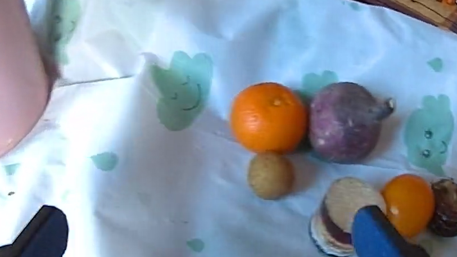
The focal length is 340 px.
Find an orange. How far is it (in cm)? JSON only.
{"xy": [267, 120], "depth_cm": 19.6}
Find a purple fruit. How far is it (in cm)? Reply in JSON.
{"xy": [345, 113], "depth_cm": 18.8}
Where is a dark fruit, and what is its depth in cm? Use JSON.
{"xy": [454, 207], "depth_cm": 16.1}
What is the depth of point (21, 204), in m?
0.162
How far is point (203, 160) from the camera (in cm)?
20.3
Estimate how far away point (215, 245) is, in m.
0.163
